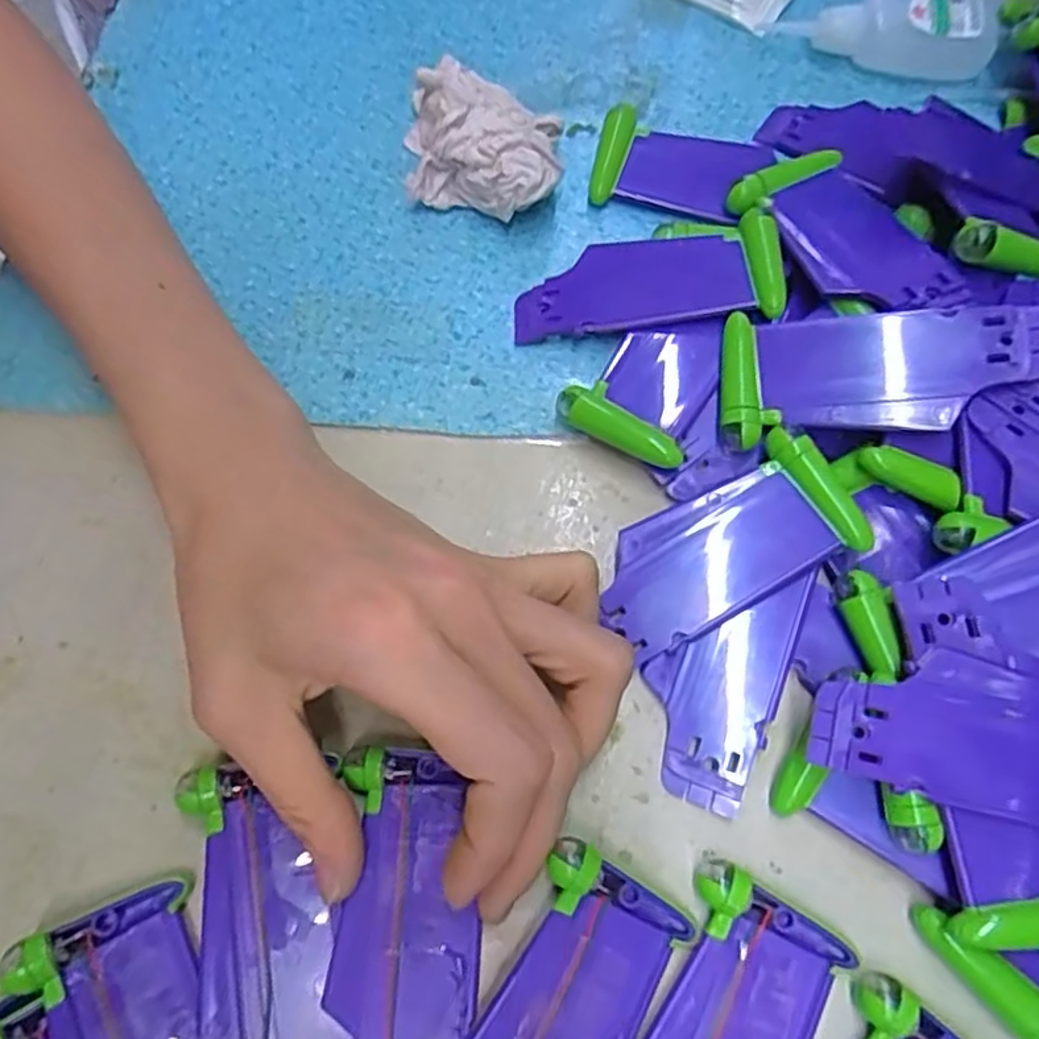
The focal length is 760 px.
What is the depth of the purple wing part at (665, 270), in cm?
26.2
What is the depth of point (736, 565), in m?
0.223
